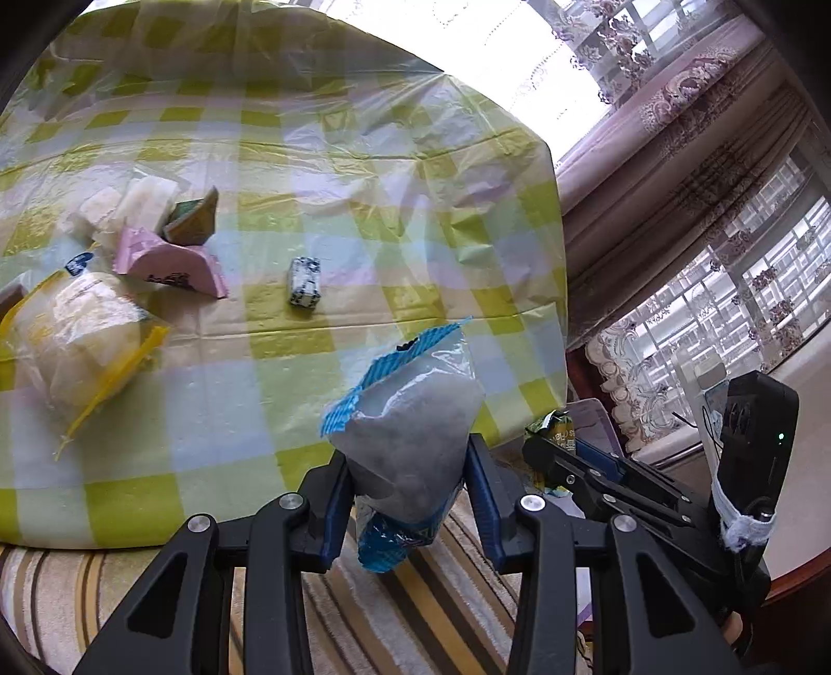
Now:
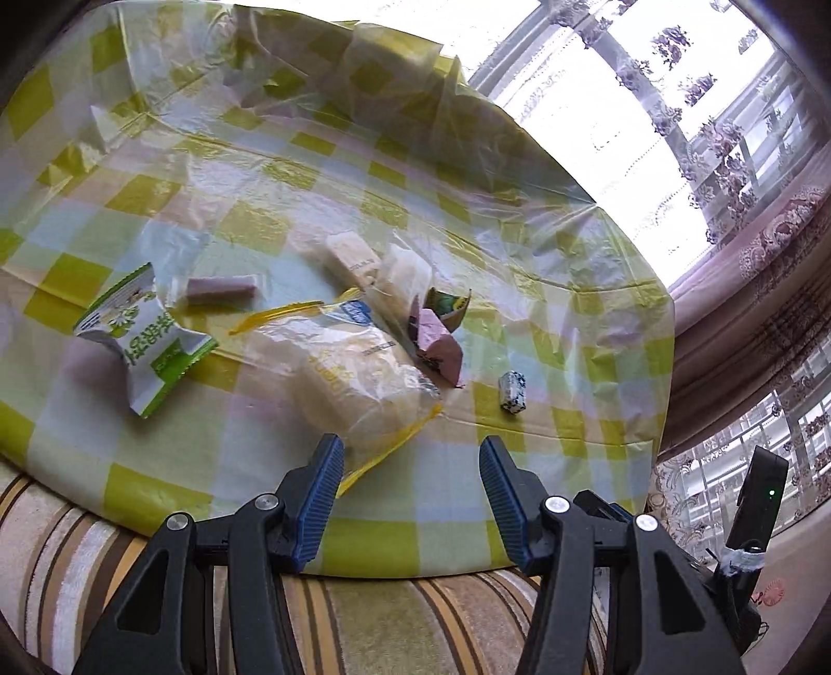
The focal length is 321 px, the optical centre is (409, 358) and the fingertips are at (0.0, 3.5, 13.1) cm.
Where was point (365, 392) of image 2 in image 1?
[56, 344]
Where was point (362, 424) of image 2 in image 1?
[57, 379]
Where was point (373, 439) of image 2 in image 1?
[70, 392]
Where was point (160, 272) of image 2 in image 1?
out of view
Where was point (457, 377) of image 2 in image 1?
[214, 287]
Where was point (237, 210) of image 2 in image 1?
[22, 221]
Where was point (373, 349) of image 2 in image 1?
[76, 295]
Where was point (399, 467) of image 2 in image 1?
[147, 411]
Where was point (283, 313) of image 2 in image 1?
[27, 297]
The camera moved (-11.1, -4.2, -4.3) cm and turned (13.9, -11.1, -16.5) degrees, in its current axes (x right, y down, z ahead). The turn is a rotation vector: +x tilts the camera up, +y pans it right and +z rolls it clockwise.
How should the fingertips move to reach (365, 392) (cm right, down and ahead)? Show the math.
Same point in image 1: (56, 344)
Lens distortion: too large to triangulate
Depth by eye: about 14.8 cm
Right of the camera = (x - centre x) * depth / focal length = (365 - 409) * 14.8 / 321 = -2.0 cm
Down from the camera = (y - centre y) * depth / focal length = (392 - 358) * 14.8 / 321 = 1.6 cm
Offset = (right, down, depth) - fingertips = (-2.0, 1.6, 14.8) - (0.0, 3.5, 13.1) = (-2.0, -1.9, 1.7) cm
Would the fingertips close on that exact spot? no
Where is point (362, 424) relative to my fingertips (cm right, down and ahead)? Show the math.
Same point in image 1: (57, 379)
Lens distortion: too large to triangulate
Depth by eye: about 14.3 cm
Right of the camera = (x - centre x) * depth / focal length = (362 - 409) * 14.3 / 321 = -2.1 cm
Down from the camera = (y - centre y) * depth / focal length = (424 - 358) * 14.3 / 321 = 2.9 cm
Offset = (right, down, depth) - fingertips = (-2.1, 2.9, 14.3) - (0.0, 3.5, 13.1) = (-2.1, -0.6, 1.2) cm
Would the fingertips close on that exact spot? maybe
